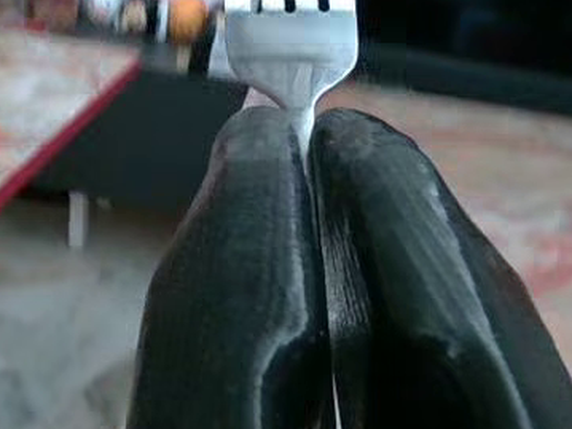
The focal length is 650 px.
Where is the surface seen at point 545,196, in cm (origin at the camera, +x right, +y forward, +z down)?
(24.8, 65.8, -1.9)

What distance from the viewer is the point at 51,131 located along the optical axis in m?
0.58

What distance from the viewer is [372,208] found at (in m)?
0.07

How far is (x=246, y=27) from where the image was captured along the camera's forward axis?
0.367ft

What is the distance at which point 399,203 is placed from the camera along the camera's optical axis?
7.0cm

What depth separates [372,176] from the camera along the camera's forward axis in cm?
7.4

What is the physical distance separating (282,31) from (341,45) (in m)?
0.01

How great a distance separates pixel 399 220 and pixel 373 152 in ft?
0.04

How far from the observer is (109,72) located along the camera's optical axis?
816mm

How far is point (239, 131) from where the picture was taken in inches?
3.51

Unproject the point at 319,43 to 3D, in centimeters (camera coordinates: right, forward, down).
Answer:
(0.6, 11.1, -3.0)

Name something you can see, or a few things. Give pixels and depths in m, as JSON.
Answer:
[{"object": "silver fork", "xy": [292, 40], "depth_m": 0.111}]

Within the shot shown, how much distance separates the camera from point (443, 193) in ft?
0.24

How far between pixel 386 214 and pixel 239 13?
2.35 inches
